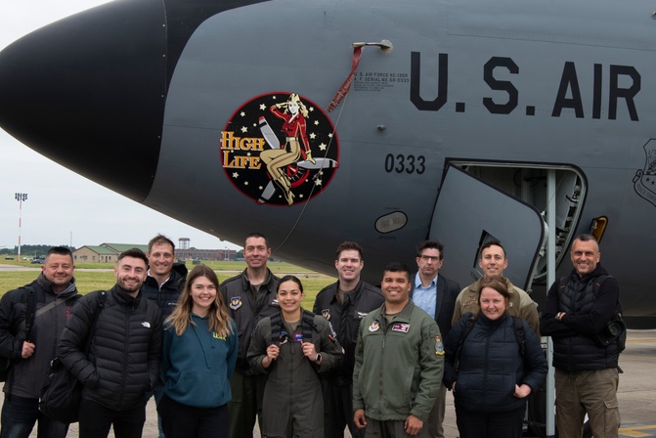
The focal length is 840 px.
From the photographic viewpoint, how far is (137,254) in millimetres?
5125

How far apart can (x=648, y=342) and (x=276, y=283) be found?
17515 millimetres

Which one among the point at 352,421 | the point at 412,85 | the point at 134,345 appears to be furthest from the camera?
the point at 412,85

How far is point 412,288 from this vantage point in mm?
6643

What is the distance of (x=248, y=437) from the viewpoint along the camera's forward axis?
5976mm

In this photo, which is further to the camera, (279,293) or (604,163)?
(604,163)

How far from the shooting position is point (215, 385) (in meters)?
5.13

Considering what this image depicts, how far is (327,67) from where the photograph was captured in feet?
23.0

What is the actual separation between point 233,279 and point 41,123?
1995 millimetres

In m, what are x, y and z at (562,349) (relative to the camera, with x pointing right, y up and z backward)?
(1.62, -0.90, -5.73)

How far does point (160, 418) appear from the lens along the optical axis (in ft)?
17.5

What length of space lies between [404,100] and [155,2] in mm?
2199

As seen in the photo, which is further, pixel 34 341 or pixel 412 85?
pixel 412 85

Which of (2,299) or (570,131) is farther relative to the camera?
(570,131)

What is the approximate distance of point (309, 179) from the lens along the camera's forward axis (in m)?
7.02

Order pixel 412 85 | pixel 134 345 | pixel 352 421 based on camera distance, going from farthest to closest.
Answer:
pixel 412 85
pixel 352 421
pixel 134 345

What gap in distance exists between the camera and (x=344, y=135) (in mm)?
7027

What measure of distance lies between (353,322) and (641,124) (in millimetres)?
3656

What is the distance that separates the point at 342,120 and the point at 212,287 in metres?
2.31

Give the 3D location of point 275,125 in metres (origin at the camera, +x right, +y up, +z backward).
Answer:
(-0.43, 0.76, -6.90)

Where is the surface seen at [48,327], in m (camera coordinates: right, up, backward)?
(-1.83, -0.71, -5.50)

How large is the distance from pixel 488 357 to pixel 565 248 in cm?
290

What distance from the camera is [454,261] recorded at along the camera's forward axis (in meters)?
7.22
